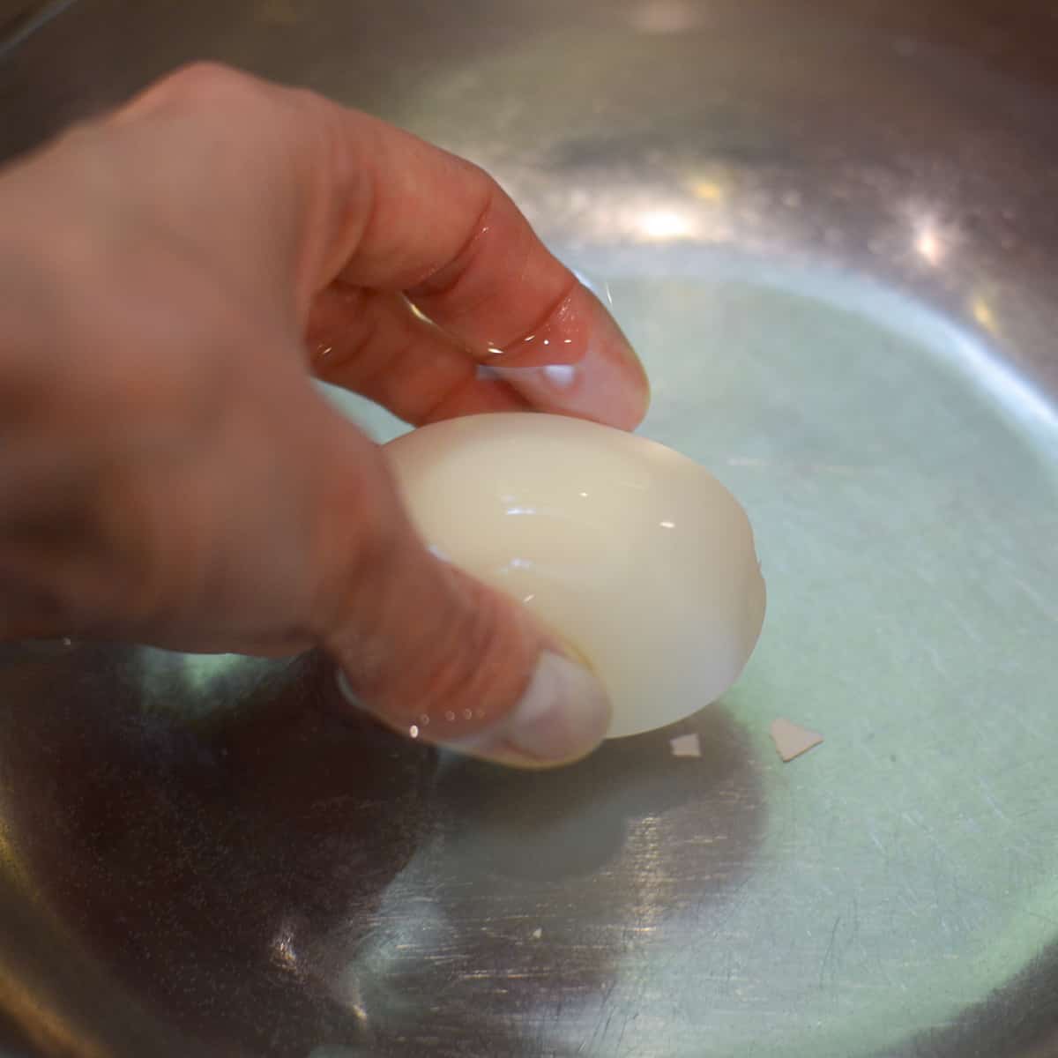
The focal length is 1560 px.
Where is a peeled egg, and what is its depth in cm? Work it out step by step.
Position in the image: (598, 549)
Opposite edges: (420, 428), (747, 657)
Size in the image = sqrt((747 - 420)**2 + (657 - 428)**2) = 399 px
Real size ~ 5.2 cm
Distance = focal length * real size / size in the image = 1560 * 5.2 / 399 = 20.3 cm
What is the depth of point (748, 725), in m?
0.24
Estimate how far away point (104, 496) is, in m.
0.15
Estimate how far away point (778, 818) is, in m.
0.23
